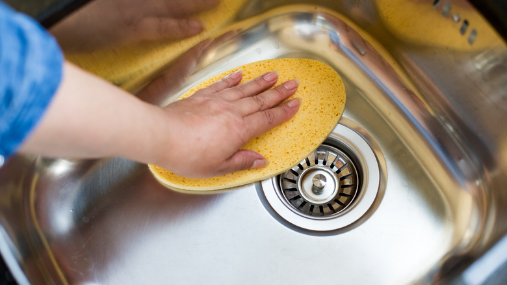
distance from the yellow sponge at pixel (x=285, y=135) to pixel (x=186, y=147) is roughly 117 mm
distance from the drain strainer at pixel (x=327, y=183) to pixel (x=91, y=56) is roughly 233 mm
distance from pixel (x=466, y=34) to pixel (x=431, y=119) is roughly 92 mm
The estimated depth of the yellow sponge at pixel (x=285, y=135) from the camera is 539 mm.
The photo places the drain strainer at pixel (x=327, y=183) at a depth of 544 mm.
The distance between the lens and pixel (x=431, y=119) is 538 mm.
